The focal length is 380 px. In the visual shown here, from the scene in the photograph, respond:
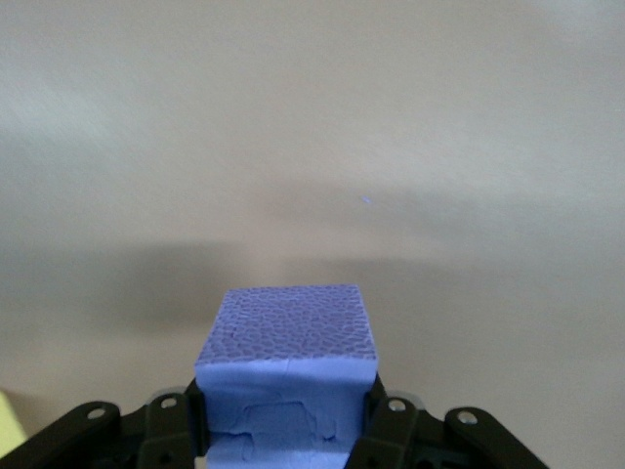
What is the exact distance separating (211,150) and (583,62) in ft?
0.997

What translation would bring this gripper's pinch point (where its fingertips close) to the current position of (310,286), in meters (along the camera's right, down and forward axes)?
(0.008, -0.040, 0.011)

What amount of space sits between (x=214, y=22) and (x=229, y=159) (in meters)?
0.090

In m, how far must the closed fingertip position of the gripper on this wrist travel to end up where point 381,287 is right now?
0.161

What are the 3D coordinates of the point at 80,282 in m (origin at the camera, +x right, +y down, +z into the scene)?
(-0.167, 0.031, 0.268)

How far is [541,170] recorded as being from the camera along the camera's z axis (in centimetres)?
31.6

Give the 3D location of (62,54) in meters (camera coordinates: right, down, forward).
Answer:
(-0.161, -0.117, 0.238)

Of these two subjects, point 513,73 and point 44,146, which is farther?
point 513,73

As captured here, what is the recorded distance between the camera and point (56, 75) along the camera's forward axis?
0.240 metres

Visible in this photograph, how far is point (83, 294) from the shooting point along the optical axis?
0.883ft

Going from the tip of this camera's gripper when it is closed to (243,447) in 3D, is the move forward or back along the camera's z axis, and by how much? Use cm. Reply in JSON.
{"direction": "back", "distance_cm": 3.9}

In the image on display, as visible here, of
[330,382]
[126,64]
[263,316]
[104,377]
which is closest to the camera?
[330,382]

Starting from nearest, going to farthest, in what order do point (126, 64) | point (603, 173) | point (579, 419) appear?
point (126, 64) → point (603, 173) → point (579, 419)

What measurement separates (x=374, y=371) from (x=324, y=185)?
0.603 feet

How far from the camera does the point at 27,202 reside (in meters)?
0.252

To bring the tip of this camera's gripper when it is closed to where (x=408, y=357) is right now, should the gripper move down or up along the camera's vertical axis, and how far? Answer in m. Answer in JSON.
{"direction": "down", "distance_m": 0.041}

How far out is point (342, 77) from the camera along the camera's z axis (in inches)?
10.72

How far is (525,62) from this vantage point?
29.5cm

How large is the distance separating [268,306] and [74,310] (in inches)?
7.62

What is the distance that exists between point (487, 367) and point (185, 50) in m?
0.359

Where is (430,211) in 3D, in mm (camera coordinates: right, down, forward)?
(92, -22, 305)

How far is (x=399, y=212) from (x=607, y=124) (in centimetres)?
19.8

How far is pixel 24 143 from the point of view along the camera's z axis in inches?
9.63

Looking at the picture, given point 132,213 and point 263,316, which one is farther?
point 132,213

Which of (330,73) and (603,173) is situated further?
(603,173)

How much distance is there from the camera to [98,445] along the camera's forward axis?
0.331 feet

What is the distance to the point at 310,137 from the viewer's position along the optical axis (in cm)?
27.6
